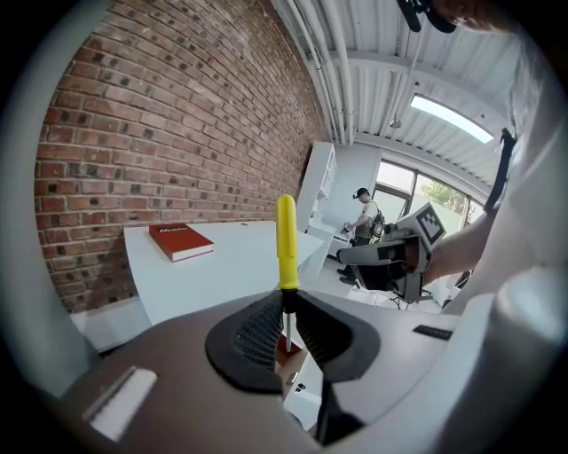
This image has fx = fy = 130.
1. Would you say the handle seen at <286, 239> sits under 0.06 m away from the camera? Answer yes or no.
no
